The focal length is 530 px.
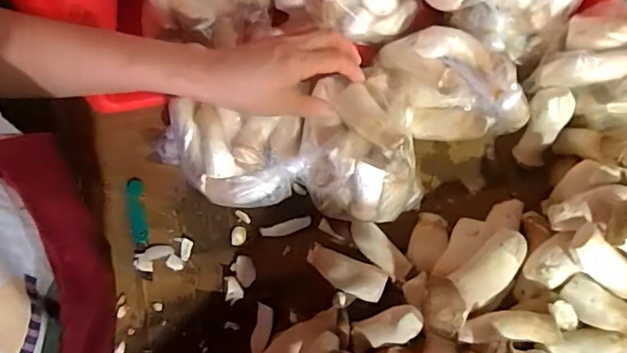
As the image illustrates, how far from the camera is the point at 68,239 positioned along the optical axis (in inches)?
14.50

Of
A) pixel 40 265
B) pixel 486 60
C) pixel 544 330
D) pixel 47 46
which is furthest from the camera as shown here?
pixel 486 60

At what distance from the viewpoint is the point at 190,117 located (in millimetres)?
549

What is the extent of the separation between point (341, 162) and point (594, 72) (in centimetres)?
28.1

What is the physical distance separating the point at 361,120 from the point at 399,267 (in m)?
0.169

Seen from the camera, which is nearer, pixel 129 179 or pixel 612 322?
pixel 612 322

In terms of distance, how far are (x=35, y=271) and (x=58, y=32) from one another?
0.702 feet

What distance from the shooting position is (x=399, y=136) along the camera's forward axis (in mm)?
526

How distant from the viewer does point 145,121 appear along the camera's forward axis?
0.648m

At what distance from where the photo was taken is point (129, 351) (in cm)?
57.8

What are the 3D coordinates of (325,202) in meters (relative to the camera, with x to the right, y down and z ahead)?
(0.013, 0.029, 0.588)

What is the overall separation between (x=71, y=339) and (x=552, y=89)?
515 mm

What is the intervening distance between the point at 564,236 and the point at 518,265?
2.27 inches

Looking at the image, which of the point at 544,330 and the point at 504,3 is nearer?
the point at 544,330

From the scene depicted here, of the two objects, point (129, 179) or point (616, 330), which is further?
point (129, 179)

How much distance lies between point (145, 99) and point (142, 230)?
154 millimetres

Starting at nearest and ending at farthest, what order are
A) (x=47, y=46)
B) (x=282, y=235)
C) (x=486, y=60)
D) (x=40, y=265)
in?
1. (x=40, y=265)
2. (x=47, y=46)
3. (x=486, y=60)
4. (x=282, y=235)

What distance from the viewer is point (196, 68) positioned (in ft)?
1.499

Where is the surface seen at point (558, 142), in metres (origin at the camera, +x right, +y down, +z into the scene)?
(0.288, -0.040, 0.626)

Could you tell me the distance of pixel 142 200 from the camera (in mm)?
616

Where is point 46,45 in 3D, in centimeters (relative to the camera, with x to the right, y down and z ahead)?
(-21.9, -10.7, 43.4)

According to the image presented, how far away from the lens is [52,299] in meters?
0.336

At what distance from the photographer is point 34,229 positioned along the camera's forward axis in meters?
0.334
